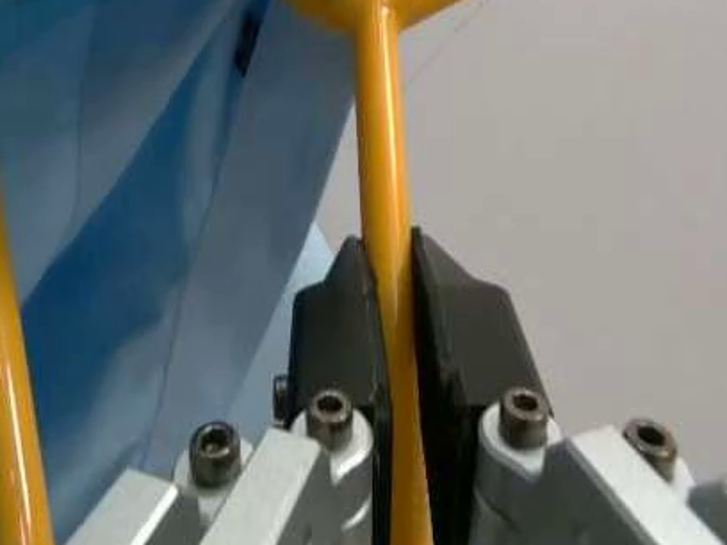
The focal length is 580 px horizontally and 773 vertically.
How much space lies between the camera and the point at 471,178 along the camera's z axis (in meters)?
0.616

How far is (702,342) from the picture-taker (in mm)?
556

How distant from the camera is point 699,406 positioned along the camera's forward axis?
1.807 ft

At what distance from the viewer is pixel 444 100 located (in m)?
0.631

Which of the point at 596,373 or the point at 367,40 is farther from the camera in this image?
the point at 596,373

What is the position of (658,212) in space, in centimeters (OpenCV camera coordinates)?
(28.5, -4.4, 57.6)

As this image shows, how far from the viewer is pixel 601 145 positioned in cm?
59.3

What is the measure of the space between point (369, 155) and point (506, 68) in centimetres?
53.3

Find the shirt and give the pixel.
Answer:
[73, 120]

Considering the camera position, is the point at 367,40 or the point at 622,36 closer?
the point at 367,40

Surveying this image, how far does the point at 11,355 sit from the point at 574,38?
1.978 feet

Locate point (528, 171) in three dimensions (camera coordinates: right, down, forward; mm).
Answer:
(168, -78, 605)

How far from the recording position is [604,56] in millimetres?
601

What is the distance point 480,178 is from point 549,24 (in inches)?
5.55

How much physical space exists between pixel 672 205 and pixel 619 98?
0.095 metres

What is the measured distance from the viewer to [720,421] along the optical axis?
546mm

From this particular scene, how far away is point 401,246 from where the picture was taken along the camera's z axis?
0.403 feet
